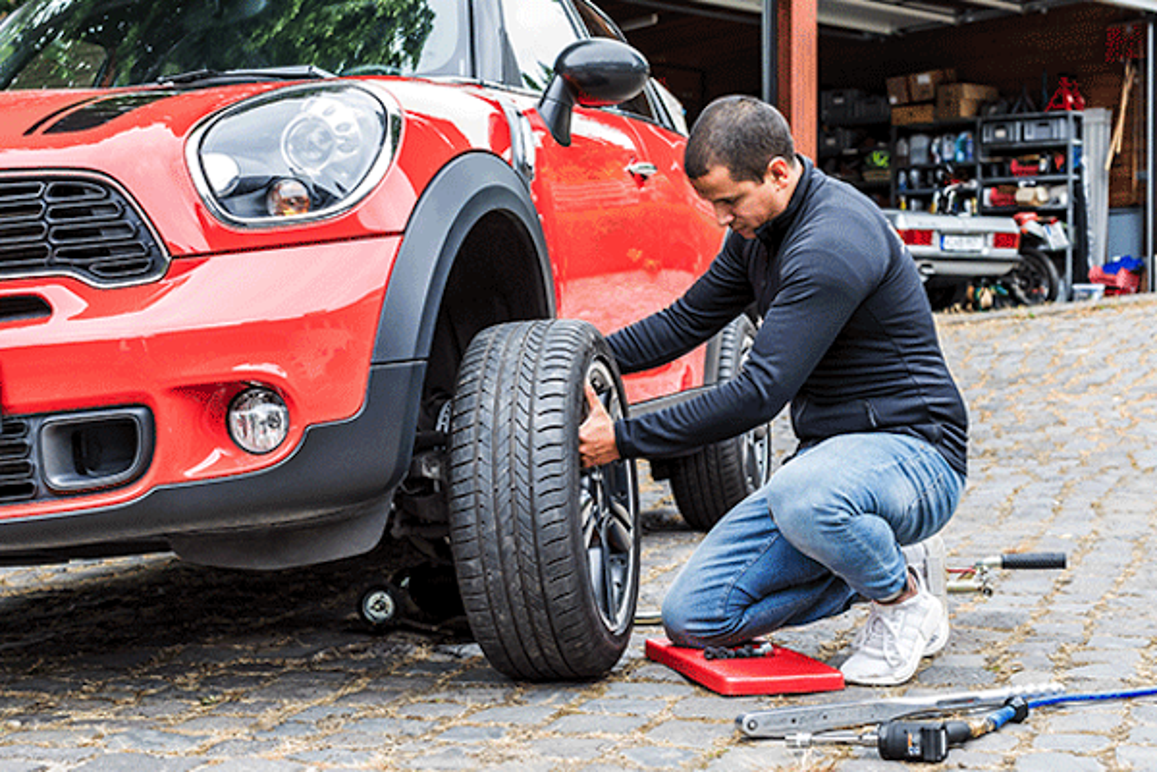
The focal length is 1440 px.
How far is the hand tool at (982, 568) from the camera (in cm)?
370.3
